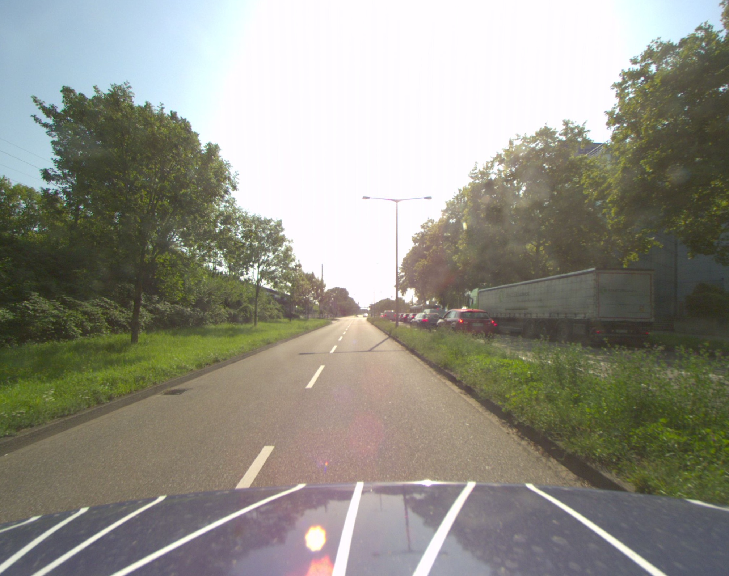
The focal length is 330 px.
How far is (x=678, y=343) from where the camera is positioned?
14.4 metres

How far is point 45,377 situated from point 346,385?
6.60m

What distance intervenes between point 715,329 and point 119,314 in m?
35.8

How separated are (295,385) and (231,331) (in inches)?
626

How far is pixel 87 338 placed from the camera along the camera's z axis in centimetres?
1275

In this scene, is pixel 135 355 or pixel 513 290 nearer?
pixel 135 355

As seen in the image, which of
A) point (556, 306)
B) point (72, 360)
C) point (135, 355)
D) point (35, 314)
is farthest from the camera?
point (556, 306)

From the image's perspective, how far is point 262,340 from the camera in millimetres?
15928

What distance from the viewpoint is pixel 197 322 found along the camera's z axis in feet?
73.5

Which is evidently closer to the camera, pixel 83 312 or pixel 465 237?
pixel 83 312

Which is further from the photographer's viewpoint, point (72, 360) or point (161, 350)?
point (161, 350)

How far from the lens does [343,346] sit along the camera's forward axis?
52.3ft

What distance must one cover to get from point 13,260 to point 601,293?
25.9m

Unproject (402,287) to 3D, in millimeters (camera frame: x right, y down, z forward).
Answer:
(8603, 219, 75353)

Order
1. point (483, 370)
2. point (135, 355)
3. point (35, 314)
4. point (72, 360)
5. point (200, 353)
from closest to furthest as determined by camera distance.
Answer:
1. point (483, 370)
2. point (72, 360)
3. point (135, 355)
4. point (200, 353)
5. point (35, 314)

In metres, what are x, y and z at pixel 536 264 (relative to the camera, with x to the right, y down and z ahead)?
(14.25, -1.88, 27.79)

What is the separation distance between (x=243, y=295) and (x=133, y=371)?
27.3 m

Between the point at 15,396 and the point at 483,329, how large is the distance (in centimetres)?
1356

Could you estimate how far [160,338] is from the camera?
15070mm

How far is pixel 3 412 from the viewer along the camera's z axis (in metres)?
4.46

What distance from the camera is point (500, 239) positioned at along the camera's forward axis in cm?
2881

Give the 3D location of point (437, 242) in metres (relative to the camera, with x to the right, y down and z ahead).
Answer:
(9.46, -5.70, 43.43)

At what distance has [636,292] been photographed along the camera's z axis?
47.0 feet
